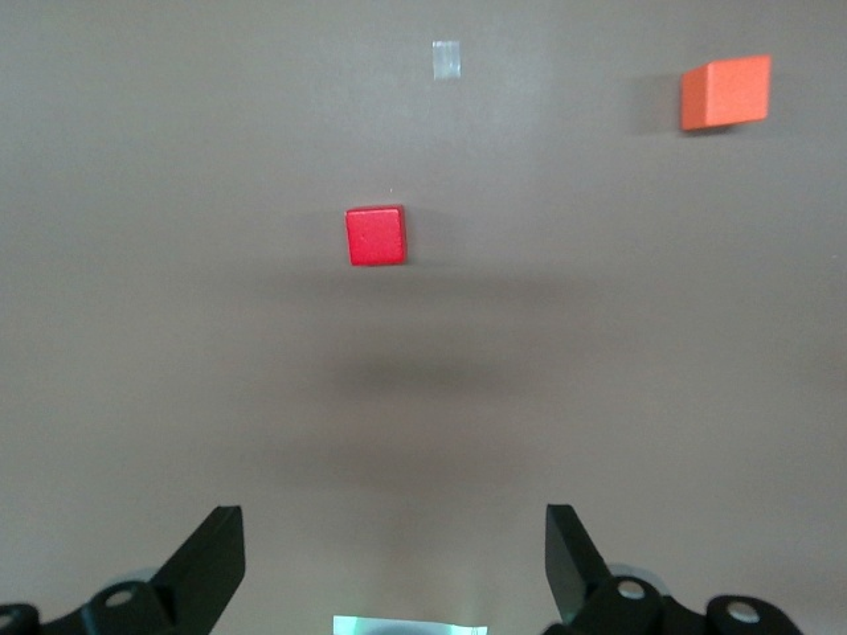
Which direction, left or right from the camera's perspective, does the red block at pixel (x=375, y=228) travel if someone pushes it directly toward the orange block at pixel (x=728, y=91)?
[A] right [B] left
[A]
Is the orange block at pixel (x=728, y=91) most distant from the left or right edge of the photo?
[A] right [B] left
[B]
